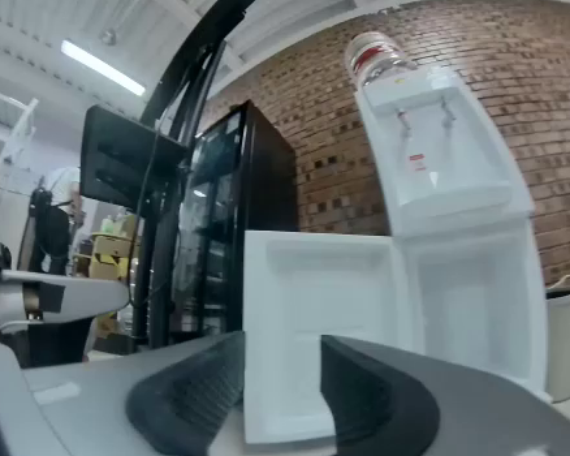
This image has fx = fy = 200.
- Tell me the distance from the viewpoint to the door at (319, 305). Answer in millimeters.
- I'd say 313 mm.
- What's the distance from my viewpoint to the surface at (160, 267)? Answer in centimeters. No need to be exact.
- The surface at (160, 267) sits about 41 cm away.
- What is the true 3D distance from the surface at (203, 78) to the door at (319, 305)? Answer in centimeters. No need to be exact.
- Best guess: 88 cm.
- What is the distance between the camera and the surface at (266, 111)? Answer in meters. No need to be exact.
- Depth: 1.32 m.
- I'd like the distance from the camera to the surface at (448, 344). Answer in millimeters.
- The depth is 250 mm.
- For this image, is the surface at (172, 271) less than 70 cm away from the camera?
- Yes.
